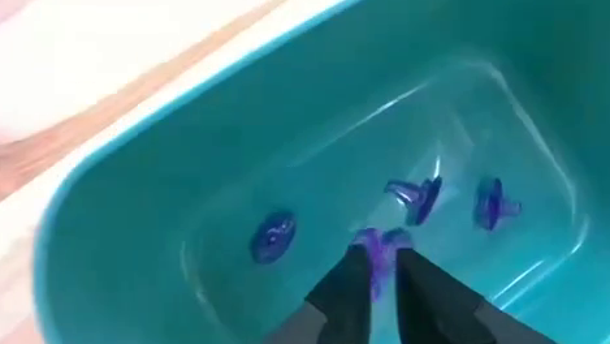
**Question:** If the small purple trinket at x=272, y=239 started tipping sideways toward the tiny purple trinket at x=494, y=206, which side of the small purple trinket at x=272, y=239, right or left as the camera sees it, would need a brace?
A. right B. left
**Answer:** A

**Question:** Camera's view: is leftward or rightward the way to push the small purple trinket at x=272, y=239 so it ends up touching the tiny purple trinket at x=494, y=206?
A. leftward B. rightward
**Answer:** B

